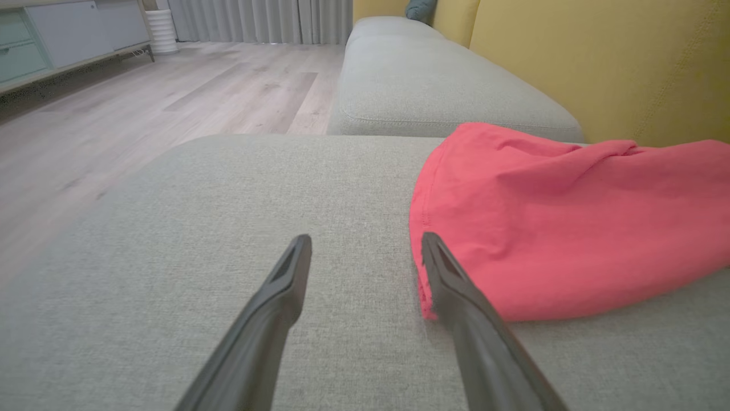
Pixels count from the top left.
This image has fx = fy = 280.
**Which of the red garment at (559, 222) and the point at (463, 301) is at the greater distance from the camera?**
red garment at (559, 222)

**Which of the point at (70, 107) and the point at (543, 156) is at the greater distance from the camera?**
point at (70, 107)

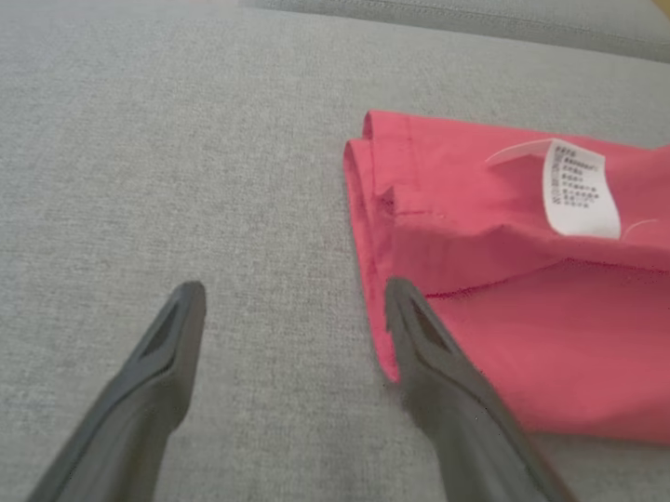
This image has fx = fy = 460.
**Which of the point at (217, 125) and the point at (666, 498) is at the greater distance from the camera?**
point at (217, 125)

**Which of the point at (31, 6) and the point at (32, 177) is at the greater distance from the camera?**
point at (31, 6)

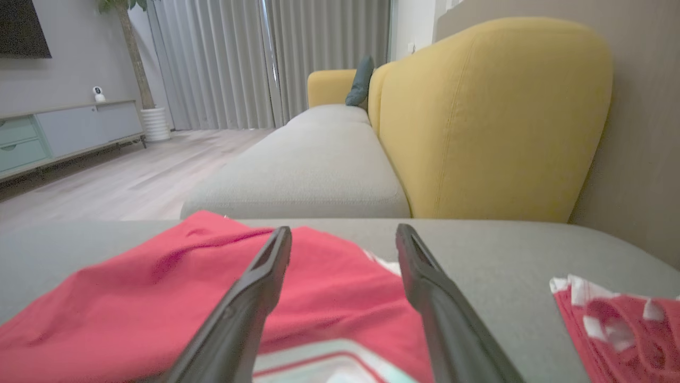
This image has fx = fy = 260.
**Which of the yellow backrest at (494, 117) and the point at (244, 29) is at the greater distance from the camera?**
point at (244, 29)

**Which of the red garment at (159, 297) and the point at (338, 231) is at the greater distance from the camera?**
point at (338, 231)

